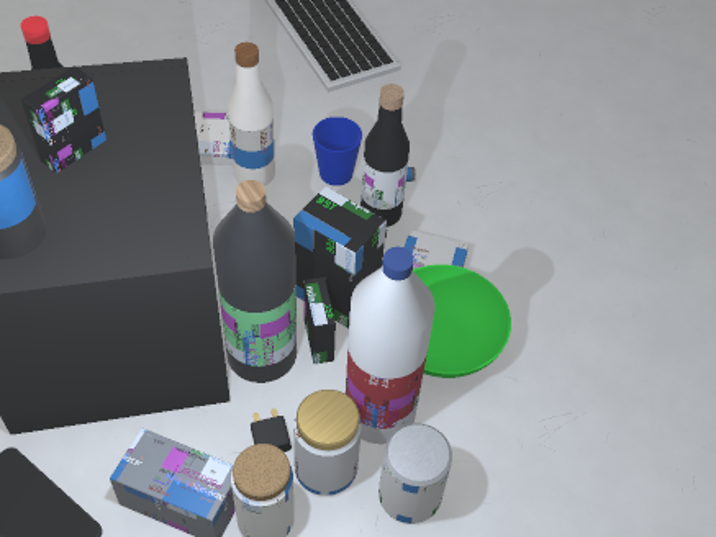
### i need the depth for the box at (336, 248)
(A) 64 centimetres (B) 20 centimetres (C) 36 centimetres (D) 115 centimetres
D

### Let me know the depth of the point at (310, 261).
(A) 121 centimetres (B) 78 centimetres
A

### What depth would a depth sensor at the camera report for the bowl at (464, 321)?
(A) 127 centimetres (B) 72 centimetres
A

### Looking at this photo, what's the depth of the point at (534, 527)?
(A) 28 centimetres (B) 111 centimetres (C) 56 centimetres
B

### How far back from the lens is the point at (94, 139)?
(A) 69 centimetres (B) 106 centimetres
B

### Identify whichever of the point at (25, 207) and the point at (362, 385) lies farther from the camera.
(A) the point at (362, 385) (B) the point at (25, 207)
A

### what depth is the point at (331, 166) at
(A) 288 centimetres (B) 137 centimetres
B

